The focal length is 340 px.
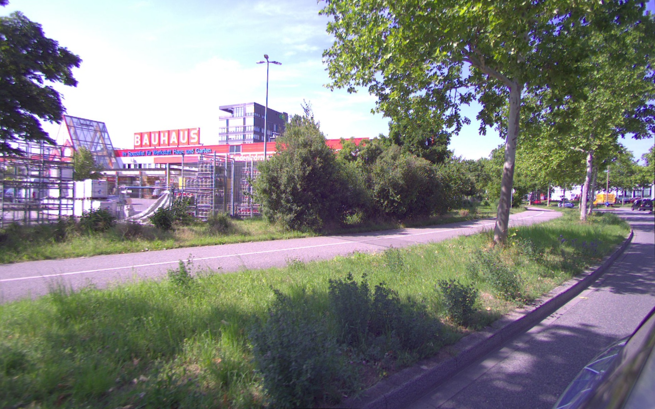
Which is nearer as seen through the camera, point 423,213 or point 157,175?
point 423,213

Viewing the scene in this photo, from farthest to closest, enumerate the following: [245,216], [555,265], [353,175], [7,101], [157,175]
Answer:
[157,175] > [245,216] > [353,175] > [7,101] > [555,265]

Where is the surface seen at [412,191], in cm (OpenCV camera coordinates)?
(444, -43, 1681)

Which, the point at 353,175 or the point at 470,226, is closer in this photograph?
the point at 353,175

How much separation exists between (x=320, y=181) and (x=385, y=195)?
203 inches

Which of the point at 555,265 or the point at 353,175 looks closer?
the point at 555,265

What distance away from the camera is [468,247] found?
9.17 metres

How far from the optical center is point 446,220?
65.2 ft

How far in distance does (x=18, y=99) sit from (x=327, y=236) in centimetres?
1054

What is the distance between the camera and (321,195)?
13.7 meters

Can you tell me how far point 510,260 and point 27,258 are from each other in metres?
10.4

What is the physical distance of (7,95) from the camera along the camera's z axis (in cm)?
996

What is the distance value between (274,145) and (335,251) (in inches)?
229

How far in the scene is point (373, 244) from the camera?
1041 centimetres

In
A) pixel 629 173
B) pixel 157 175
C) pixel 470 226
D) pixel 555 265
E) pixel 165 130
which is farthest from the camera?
pixel 629 173

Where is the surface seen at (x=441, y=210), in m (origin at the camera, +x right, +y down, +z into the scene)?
(7.55, 0.63, 21.59)

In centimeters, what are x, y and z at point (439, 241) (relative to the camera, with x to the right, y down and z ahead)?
(363, 124, 1055)

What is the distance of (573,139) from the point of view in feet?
64.9

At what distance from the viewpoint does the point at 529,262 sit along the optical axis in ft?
23.1

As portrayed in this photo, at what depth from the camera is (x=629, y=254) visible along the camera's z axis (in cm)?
990

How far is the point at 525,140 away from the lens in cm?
2006

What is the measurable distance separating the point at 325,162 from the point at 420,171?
21.2 ft

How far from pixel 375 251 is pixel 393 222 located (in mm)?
7935
